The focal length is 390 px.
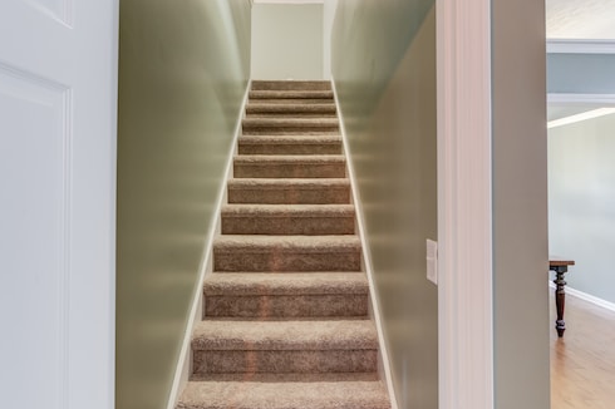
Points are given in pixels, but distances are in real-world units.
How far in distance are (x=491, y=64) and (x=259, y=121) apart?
9.27ft

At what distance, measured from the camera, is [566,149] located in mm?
6308

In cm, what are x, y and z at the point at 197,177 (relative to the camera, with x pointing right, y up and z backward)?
(-57, 14, -199)

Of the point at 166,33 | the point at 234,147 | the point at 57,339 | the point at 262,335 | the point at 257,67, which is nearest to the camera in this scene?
the point at 57,339

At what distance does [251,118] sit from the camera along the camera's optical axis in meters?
3.56

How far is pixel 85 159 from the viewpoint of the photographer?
2.15 feet

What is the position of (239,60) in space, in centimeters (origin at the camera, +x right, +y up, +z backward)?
(-62, 131, -347)

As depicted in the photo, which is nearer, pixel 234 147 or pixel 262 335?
pixel 262 335

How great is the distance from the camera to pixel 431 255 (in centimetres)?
104

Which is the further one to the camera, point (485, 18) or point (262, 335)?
point (262, 335)

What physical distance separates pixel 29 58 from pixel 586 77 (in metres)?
4.05

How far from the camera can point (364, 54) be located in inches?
89.1

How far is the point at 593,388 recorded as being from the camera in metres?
3.17

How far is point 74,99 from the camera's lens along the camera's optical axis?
24.8 inches

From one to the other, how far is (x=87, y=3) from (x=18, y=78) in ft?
0.77

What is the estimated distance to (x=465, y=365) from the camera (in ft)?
2.69

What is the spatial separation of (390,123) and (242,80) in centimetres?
246

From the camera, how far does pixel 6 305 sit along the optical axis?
489 millimetres

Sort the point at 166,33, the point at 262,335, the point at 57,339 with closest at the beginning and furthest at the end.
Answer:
the point at 57,339, the point at 166,33, the point at 262,335

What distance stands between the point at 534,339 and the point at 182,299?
1.35 metres

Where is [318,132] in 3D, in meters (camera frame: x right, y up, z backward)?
(0.09, 0.65, -3.49)

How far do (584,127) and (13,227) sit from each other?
700cm

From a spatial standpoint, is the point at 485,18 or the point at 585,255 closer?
the point at 485,18
